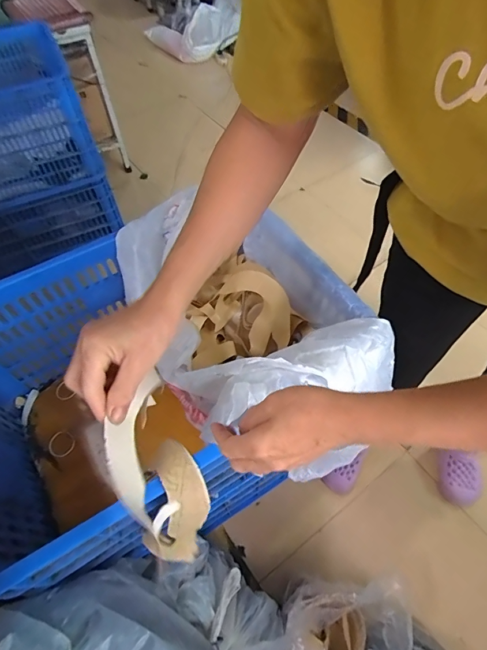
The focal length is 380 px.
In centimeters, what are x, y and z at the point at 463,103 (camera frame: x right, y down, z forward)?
(11.6, -11.7, 19.9)

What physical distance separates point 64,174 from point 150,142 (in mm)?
619

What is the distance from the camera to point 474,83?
0.619 ft

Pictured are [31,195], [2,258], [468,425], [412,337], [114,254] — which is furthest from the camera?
[2,258]

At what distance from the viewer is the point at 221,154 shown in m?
0.364

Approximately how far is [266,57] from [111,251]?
458 millimetres

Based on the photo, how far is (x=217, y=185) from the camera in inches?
14.17

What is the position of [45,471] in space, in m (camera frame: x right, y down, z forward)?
(-0.359, 0.266, 0.682)

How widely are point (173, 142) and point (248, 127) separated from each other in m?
1.527

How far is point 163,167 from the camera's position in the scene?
1.685 metres

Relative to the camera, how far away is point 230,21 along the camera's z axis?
2135mm

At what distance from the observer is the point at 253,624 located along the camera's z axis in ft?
2.212

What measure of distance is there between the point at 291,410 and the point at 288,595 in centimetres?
67.2

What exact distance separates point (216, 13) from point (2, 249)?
5.837 feet

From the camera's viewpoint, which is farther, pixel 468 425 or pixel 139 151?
pixel 139 151

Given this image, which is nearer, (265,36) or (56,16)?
(265,36)

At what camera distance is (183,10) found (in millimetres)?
2152

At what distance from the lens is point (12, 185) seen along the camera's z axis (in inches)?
43.70

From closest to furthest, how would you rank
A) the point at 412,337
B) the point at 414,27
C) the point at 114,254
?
the point at 414,27
the point at 412,337
the point at 114,254

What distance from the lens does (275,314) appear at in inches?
24.06

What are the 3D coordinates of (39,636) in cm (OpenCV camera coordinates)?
(-22.6, 34.5, 41.7)

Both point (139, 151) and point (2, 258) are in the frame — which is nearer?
point (2, 258)

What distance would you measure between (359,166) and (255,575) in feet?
5.147
